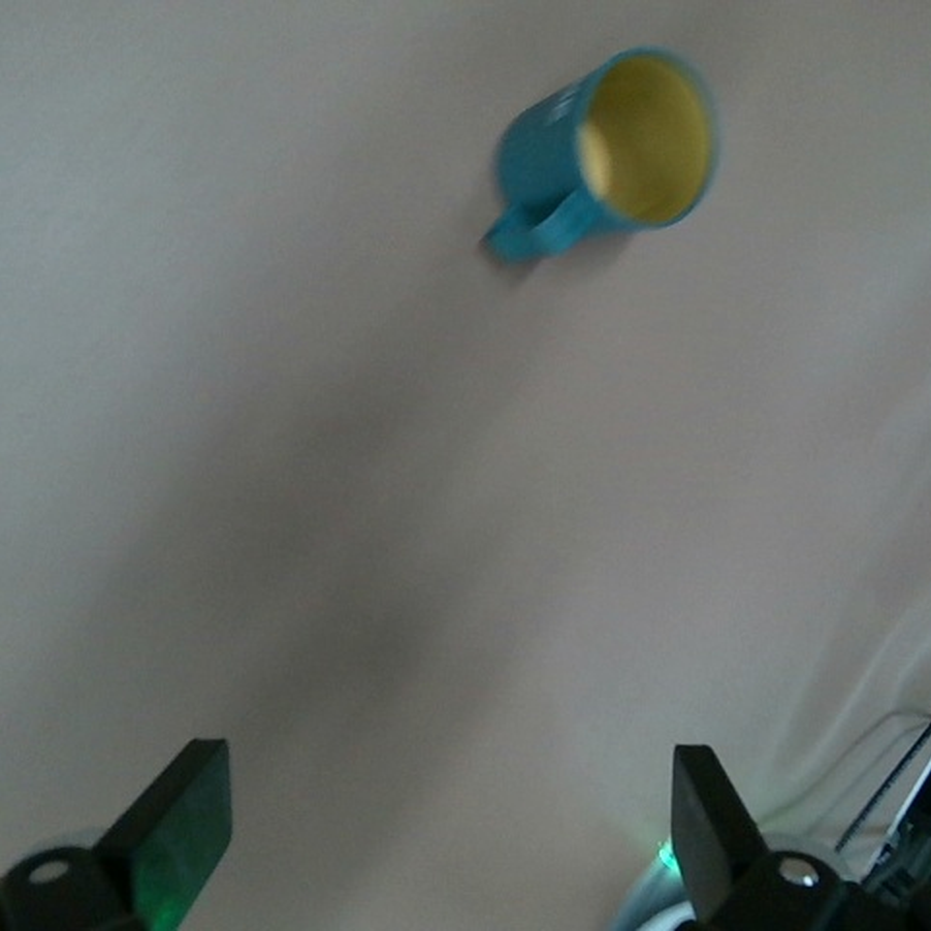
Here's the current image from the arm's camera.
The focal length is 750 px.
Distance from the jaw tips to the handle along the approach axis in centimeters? 24.8
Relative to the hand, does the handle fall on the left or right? right
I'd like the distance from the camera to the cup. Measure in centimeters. 42.1
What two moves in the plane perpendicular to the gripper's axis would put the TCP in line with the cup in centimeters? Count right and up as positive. [7.3, 21.8]
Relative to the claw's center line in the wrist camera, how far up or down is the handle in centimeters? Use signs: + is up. 16.4
